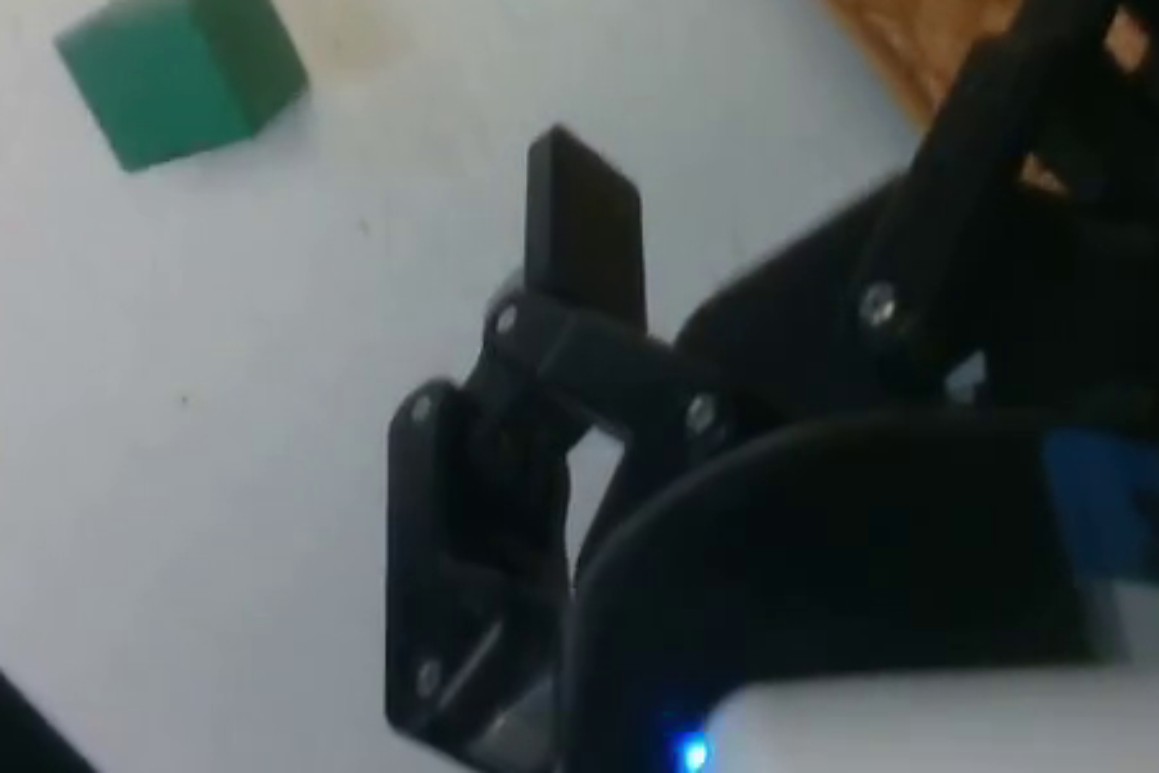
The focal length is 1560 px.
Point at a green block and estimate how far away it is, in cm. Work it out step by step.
Position in the image: (183, 62)
Endpoints: (91, 111), (281, 20)
Span in the image = sqrt((281 - 91)^2 + (111 - 20)^2) = 211 px
True span: about 6.7 cm
Depth = focal length * true span / span in the image = 1560 * 6.7 / 211 = 49.5 cm
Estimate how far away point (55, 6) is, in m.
0.538
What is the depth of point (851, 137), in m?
0.501
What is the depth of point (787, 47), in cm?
49.2
